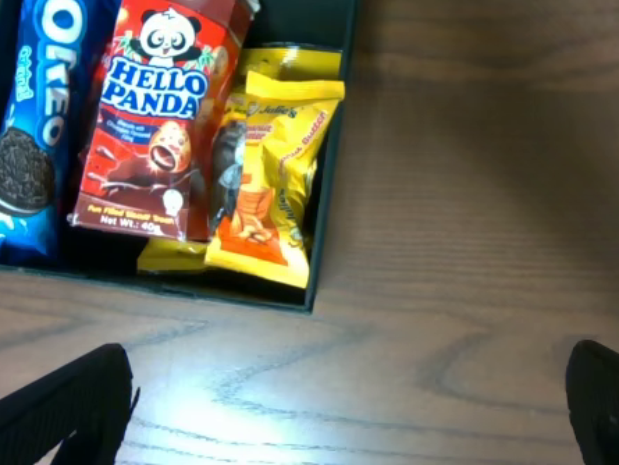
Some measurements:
Current distance from fingertips to the yellow packet near (255, 248)?
=> Approximately 15 cm.
